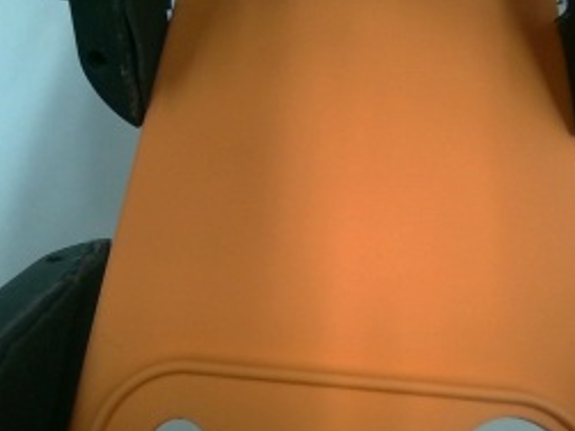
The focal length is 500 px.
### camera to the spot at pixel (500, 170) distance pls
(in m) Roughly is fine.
The spot at pixel (500, 170) is at a depth of 0.08 meters.

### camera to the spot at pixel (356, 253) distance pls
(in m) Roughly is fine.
The spot at pixel (356, 253) is at a depth of 0.07 meters.

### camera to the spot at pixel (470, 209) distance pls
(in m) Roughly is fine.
The spot at pixel (470, 209) is at a depth of 0.08 meters.

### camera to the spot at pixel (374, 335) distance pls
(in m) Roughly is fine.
The spot at pixel (374, 335) is at a depth of 0.07 meters.

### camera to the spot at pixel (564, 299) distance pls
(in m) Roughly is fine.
The spot at pixel (564, 299) is at a depth of 0.07 meters.

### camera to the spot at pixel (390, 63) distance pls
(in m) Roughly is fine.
The spot at pixel (390, 63) is at a depth of 0.09 meters.

